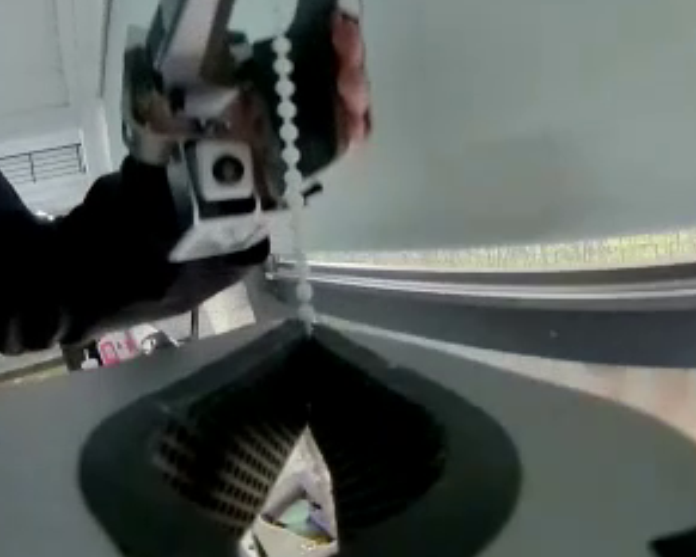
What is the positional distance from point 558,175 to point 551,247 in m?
0.07

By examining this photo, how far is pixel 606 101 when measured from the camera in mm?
225

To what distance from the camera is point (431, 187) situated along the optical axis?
0.39 m

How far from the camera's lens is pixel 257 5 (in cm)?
46.3

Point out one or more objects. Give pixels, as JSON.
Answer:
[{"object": "chain", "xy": [292, 190]}]

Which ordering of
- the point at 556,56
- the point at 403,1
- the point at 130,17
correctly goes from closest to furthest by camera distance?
the point at 556,56 → the point at 403,1 → the point at 130,17

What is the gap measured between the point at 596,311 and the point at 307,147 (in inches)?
12.76

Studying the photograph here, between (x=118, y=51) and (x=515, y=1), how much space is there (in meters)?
2.00

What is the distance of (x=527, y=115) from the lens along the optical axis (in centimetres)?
27.5

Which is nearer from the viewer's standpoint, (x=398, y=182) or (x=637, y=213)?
(x=637, y=213)

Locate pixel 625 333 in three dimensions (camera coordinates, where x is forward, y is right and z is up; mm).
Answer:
(318, 260, -68)

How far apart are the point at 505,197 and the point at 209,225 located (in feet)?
0.90

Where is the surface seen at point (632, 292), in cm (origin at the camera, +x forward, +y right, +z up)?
(29.7, 25.4, -2.9)

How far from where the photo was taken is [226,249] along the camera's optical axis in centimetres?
21.2

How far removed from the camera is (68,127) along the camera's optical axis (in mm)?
2957

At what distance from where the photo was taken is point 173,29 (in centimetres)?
11.2

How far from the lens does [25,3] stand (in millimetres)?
1290

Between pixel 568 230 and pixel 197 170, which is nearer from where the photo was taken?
pixel 197 170
